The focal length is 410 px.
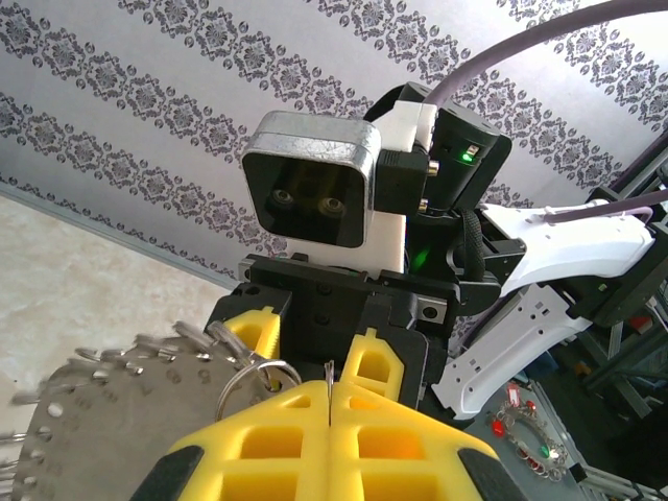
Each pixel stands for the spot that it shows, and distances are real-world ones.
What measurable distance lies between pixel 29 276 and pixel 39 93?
0.952 ft

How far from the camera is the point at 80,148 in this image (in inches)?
25.97

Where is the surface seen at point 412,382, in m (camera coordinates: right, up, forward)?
(0.028, -0.041, 0.132)

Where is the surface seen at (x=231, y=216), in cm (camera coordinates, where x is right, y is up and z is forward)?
(-17.2, 6.7, 73.7)

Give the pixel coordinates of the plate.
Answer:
(115, 428)

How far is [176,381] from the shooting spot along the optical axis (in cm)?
12.3

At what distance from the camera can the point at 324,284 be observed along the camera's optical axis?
0.549 feet

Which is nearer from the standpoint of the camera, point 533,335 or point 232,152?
point 533,335

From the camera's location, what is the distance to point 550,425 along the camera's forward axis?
0.914m

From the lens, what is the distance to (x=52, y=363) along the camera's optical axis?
45.1cm

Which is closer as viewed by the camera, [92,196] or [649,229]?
[649,229]

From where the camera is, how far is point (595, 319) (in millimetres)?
425

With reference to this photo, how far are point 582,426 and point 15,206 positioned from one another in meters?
3.502

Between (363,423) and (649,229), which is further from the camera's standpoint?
(649,229)

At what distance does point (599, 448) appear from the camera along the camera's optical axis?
278.6 cm

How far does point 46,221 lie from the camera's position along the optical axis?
0.605m

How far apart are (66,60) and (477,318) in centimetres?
87.5

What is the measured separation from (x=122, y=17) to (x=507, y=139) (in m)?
0.578
